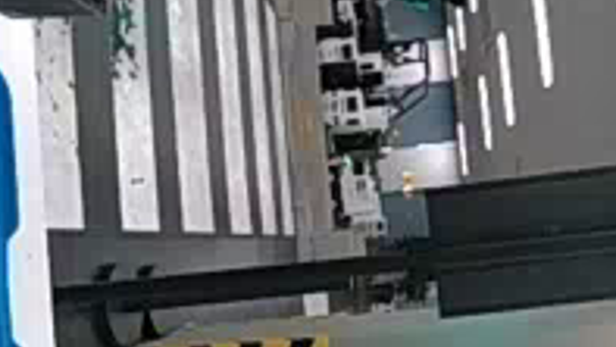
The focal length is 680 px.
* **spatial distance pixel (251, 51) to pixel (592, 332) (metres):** 3.87
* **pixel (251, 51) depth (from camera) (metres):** 5.52
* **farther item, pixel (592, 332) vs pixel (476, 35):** pixel (476, 35)
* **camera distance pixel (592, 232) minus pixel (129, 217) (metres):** -1.22
